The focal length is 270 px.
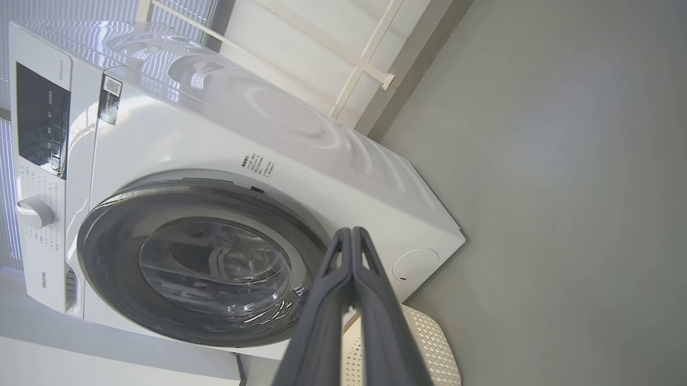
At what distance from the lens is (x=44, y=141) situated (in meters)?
0.301

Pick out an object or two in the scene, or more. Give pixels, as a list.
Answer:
- control panel (41, 118)

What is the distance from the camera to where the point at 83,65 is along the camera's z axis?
0.277 meters

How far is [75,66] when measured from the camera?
0.904 ft
